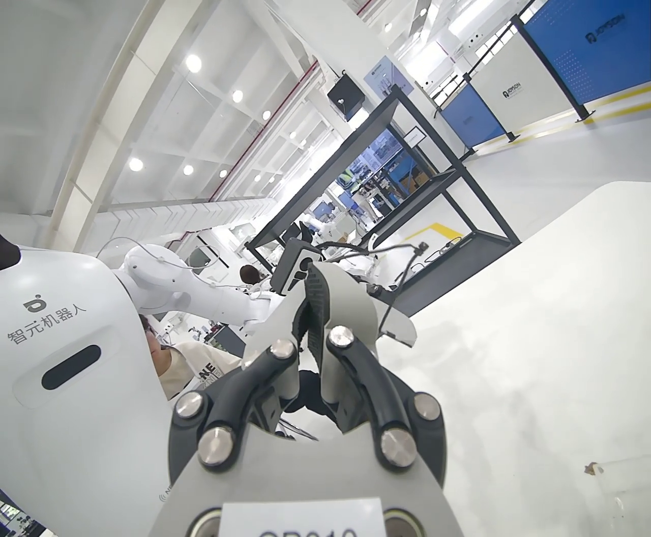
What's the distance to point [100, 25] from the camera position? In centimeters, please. 200 centimeters
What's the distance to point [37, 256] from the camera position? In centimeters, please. 31 centimeters
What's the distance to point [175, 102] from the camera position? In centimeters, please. 313 centimeters
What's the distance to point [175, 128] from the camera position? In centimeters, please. 346 centimeters
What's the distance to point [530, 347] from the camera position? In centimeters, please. 31 centimeters
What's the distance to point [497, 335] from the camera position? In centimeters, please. 37 centimeters
